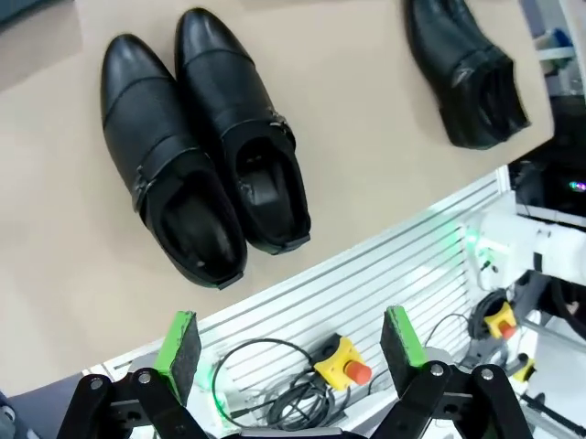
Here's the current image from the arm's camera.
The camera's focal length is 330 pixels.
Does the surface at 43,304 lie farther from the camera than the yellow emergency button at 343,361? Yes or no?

No

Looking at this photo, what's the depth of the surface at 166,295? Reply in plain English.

About 13.7 inches.

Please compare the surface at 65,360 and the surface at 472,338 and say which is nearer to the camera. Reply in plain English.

Pretty sure it's the surface at 65,360.

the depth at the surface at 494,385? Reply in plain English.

The surface at 494,385 sits about 3.2 inches away.

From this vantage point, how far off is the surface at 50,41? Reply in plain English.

Its depth is about 10.0 inches.

